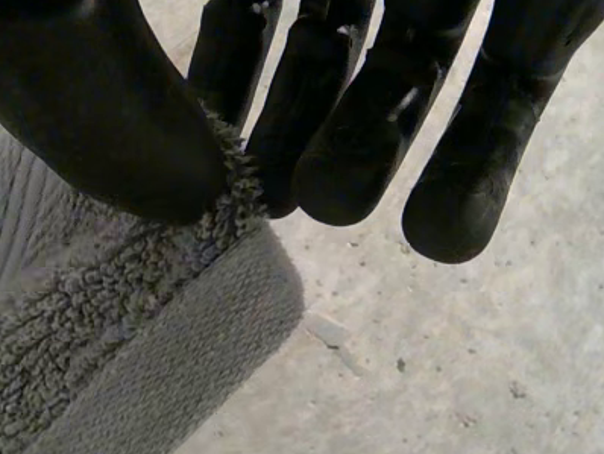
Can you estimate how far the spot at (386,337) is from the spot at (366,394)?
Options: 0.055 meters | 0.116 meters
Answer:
0.055 meters
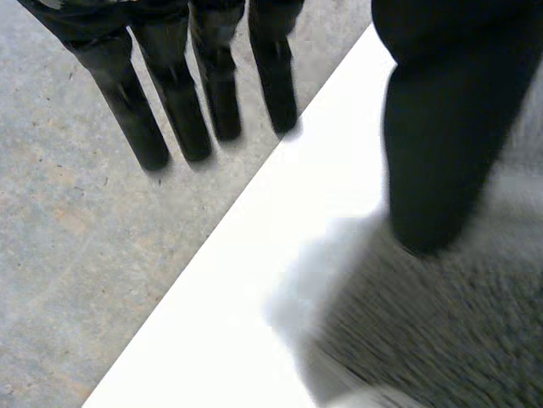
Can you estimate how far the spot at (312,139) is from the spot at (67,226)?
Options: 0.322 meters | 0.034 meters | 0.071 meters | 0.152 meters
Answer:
0.322 meters
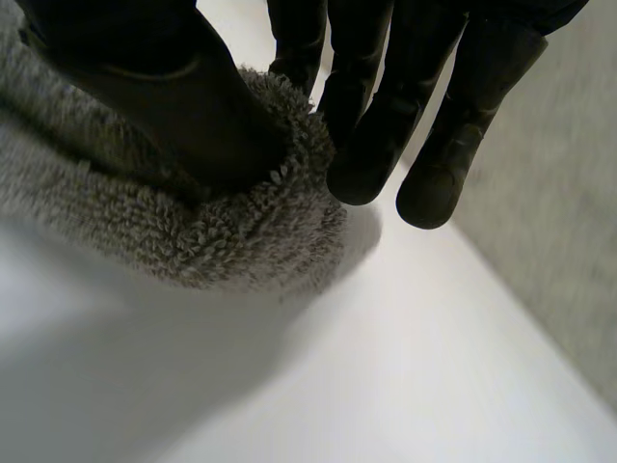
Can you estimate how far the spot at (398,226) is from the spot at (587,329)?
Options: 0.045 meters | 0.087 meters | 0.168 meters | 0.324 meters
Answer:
0.324 meters
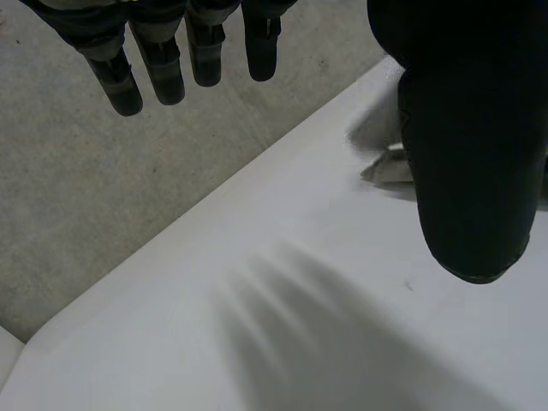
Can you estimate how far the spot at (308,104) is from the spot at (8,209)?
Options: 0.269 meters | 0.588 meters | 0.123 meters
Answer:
0.588 meters
